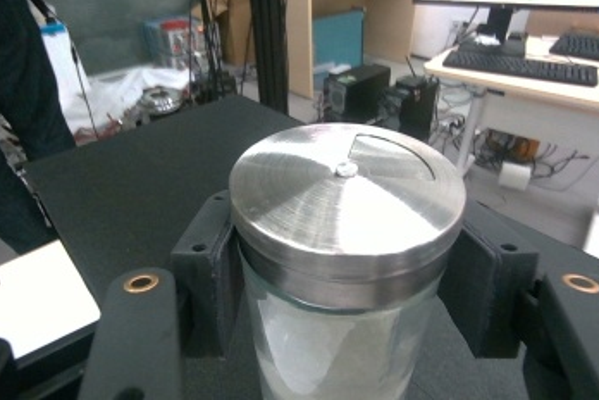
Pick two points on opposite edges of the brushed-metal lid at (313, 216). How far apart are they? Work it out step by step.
True size ~ 4.6 cm
Edge pixels: (233, 216), (460, 216)
Size in pixels = 460 - 233 = 227 px
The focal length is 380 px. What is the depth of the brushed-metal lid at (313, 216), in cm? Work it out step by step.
Distance = focal length * true size / size in pixels = 380 * 4.6 / 227 = 7.7 cm
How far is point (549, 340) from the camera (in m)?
0.07
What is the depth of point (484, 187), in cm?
182.0
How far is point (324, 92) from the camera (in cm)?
207.4
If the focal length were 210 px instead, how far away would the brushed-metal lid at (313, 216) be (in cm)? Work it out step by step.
Distance = focal length * true size / size in pixels = 210 * 4.6 / 227 = 4.3 cm
